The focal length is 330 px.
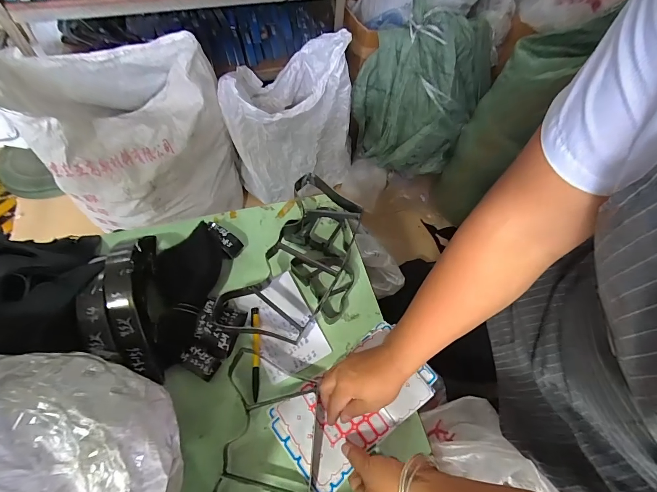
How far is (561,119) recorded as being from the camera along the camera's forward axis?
0.788 feet

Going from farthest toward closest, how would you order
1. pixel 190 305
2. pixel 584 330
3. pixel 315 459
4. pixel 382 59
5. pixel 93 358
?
pixel 382 59 → pixel 190 305 → pixel 315 459 → pixel 584 330 → pixel 93 358

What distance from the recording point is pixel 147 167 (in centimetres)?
105.9

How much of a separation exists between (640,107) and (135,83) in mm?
1347

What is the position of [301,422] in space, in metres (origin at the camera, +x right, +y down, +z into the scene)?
(-0.039, 0.249, 0.464)

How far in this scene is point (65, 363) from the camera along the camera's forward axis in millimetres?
315

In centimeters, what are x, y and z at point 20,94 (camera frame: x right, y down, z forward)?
(-83.5, -41.1, 89.2)

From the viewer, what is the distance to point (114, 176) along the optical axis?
3.334 ft

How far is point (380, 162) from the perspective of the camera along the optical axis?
1489mm

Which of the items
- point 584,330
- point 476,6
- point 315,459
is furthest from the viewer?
point 476,6

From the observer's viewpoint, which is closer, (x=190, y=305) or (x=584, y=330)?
(x=584, y=330)

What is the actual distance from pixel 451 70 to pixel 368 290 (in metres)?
1.086

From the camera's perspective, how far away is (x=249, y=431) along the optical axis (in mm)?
462

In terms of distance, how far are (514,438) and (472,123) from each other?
42.34 inches

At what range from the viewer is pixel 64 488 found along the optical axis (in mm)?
238

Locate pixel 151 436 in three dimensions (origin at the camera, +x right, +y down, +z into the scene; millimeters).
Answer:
(-162, 175, 301)

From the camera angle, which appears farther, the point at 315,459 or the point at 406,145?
the point at 406,145

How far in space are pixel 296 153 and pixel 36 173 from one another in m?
1.046

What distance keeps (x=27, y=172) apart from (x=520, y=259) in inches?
70.05

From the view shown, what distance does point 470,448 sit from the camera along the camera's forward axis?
1.590 ft

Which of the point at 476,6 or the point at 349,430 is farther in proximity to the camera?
the point at 476,6

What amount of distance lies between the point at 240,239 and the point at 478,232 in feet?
1.356

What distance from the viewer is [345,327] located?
540mm
